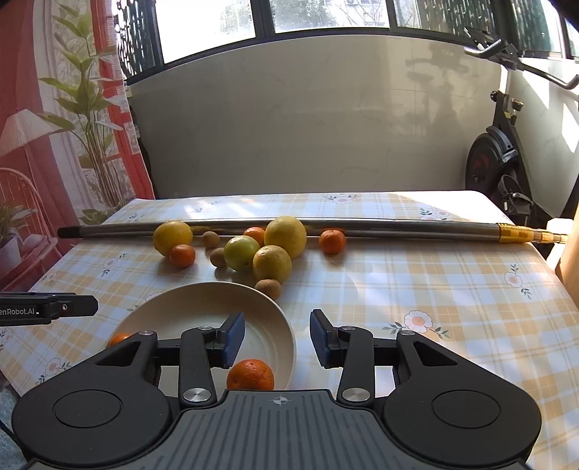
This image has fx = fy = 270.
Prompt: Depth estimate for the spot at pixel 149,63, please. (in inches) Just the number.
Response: 54.2

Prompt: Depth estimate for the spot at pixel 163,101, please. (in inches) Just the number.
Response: 55.5

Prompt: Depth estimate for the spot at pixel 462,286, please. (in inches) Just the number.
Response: 10.5

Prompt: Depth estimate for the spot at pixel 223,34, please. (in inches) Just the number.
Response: 48.6

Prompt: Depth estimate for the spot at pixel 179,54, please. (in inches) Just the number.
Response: 52.9

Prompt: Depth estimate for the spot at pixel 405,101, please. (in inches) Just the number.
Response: 44.3

